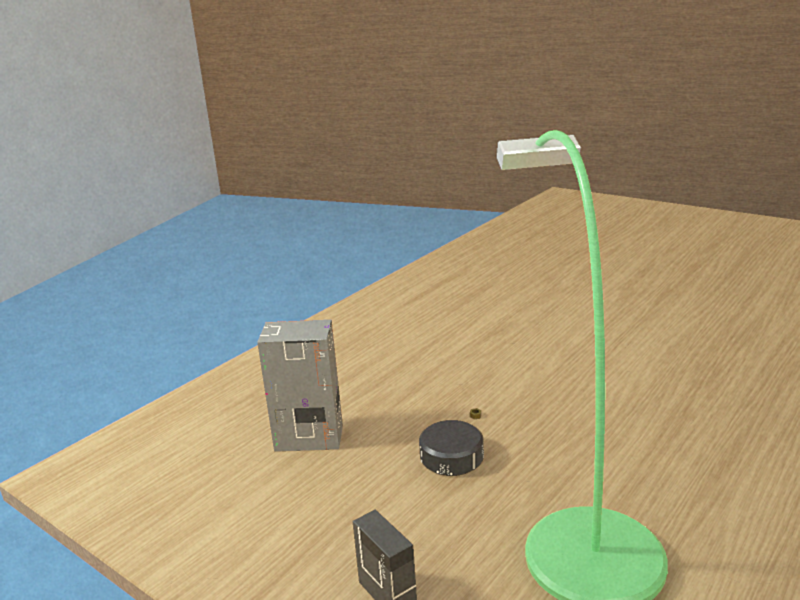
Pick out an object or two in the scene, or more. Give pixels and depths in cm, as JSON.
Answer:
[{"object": "can", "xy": [451, 447], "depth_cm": 96.5}]

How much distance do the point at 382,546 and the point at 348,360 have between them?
0.552m

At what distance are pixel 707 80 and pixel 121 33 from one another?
2869 mm

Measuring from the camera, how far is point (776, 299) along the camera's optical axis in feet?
4.539

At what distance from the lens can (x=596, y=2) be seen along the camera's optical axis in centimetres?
347.3

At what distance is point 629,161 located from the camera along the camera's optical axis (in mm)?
3705

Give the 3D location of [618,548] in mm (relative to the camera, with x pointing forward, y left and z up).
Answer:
(809, -236, -268)

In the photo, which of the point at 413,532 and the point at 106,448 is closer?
the point at 413,532

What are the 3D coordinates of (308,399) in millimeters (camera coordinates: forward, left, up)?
(1002, 122, -133)

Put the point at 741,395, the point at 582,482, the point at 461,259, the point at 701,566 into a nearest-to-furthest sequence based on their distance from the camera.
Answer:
the point at 701,566 → the point at 582,482 → the point at 741,395 → the point at 461,259

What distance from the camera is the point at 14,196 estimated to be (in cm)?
332.6

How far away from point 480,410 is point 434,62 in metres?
3.113

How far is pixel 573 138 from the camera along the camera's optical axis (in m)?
0.864

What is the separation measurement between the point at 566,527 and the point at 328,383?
0.350m

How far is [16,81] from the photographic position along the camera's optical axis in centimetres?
327.4

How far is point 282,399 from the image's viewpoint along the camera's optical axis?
1.003 meters

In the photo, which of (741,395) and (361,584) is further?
(741,395)

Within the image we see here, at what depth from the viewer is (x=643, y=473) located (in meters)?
0.950
